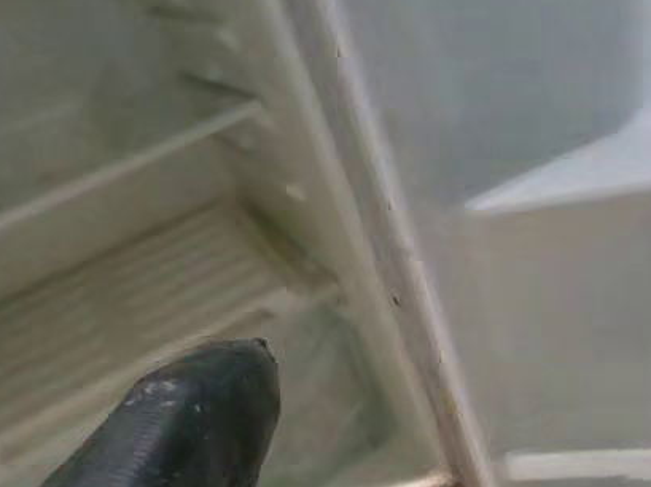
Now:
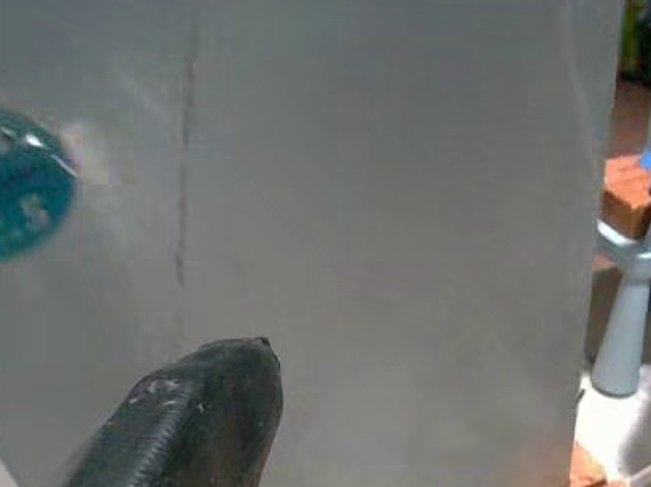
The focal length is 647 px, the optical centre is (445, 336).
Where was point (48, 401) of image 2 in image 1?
out of view
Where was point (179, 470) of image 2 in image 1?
on the gripper
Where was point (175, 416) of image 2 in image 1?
on the gripper
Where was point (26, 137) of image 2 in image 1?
out of view
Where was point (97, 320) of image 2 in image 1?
out of view
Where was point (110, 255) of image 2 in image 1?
out of view
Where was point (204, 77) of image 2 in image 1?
out of view
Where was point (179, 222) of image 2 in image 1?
out of view
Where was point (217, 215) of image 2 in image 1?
out of view
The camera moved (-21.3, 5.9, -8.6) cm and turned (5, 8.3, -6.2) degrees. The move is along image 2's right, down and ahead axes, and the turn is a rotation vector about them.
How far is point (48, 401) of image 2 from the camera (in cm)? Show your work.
In image 1: out of view, so can't triangulate
Depth by eye ≈ 31.6 cm
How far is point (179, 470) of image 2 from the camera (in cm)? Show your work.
In image 1: it moves with the camera, so can't triangulate
Depth by eye ≈ 6.6 cm
